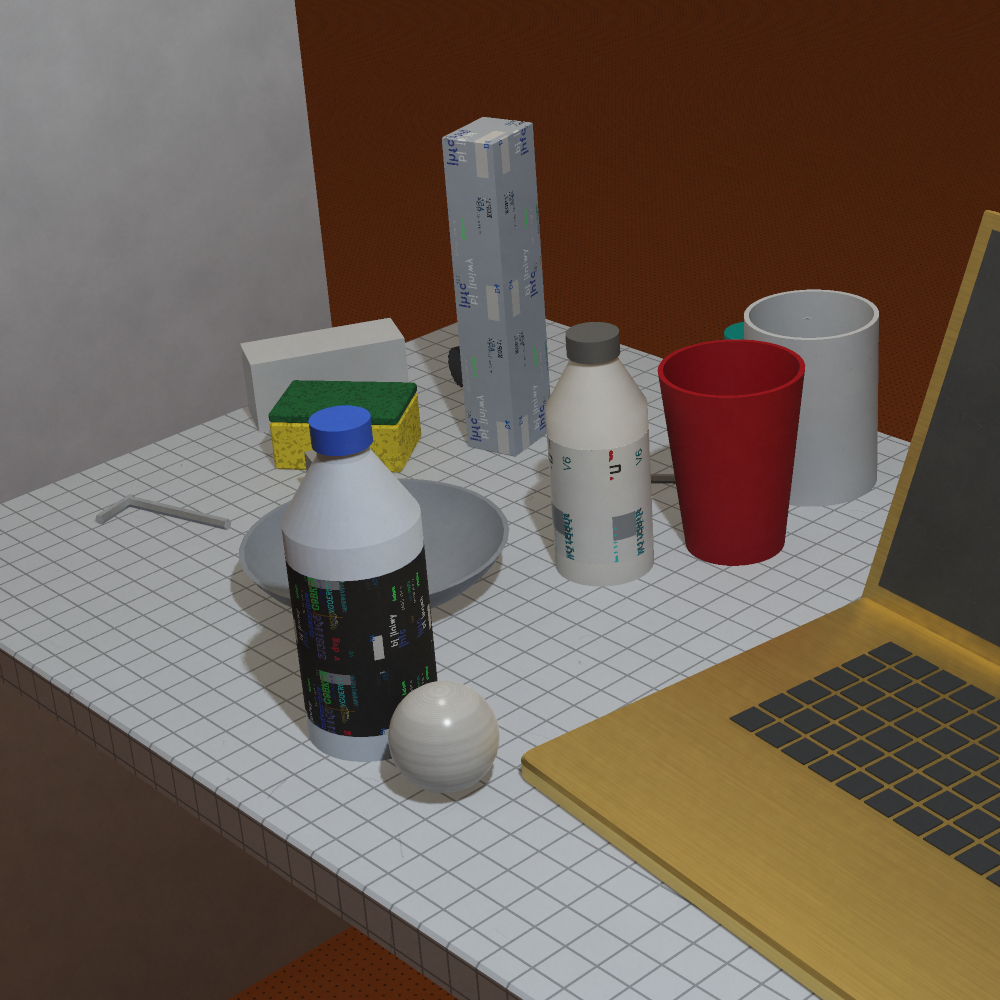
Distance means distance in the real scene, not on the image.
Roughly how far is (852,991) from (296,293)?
3.433ft

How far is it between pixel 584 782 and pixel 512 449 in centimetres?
39.4

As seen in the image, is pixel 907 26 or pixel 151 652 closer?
pixel 151 652

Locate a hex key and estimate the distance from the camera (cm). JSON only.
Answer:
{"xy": [162, 510], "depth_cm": 131.8}

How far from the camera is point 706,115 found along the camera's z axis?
4.421 m

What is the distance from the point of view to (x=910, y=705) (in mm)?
1044

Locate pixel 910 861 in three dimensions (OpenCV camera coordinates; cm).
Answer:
(18.3, 16.1, 93.1)

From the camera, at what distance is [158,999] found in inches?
75.31

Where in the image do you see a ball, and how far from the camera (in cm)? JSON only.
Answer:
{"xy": [443, 737], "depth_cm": 99.3}

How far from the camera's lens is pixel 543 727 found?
1.071m

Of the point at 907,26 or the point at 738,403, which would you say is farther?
the point at 907,26

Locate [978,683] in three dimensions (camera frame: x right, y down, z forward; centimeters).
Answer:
(24.2, 9.3, 105.8)

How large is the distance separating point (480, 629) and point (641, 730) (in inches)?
6.08

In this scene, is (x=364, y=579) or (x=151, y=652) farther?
(x=151, y=652)

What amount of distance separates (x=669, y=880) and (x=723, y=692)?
0.490ft

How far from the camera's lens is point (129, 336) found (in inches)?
66.04

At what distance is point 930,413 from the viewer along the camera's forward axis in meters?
1.117

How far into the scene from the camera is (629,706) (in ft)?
3.482

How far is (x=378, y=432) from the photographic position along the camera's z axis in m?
1.339
